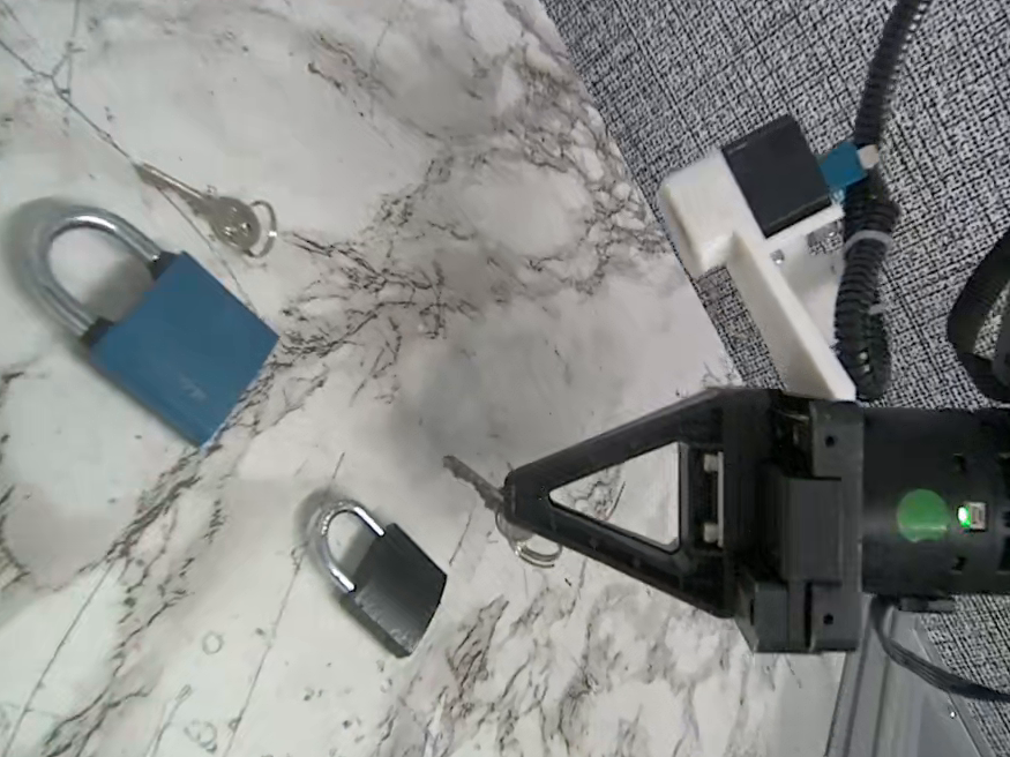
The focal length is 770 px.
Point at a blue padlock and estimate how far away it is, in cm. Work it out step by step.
Pixel: (184, 353)
Opposite edges: (95, 365), (180, 254)
Apparent span = √((180 - 95)² + (365 - 254)²) = 140 px
Actual span ≈ 4.0 cm
Distance = focal length · actual span / apparent span = 770 · 4.0 / 140 = 22.0 cm
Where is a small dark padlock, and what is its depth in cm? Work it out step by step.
Pixel: (398, 584)
Opposite edges: (327, 507), (428, 624)
Apparent span = √((428 - 327)² + (624 - 507)²) = 155 px
Actual span ≈ 5.0 cm
Distance = focal length · actual span / apparent span = 770 · 5.0 / 155 = 24.8 cm
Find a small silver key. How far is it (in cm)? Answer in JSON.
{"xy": [245, 229], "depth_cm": 27.6}
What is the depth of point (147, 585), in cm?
21.2
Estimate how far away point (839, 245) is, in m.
0.248
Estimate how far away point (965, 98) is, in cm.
48.4
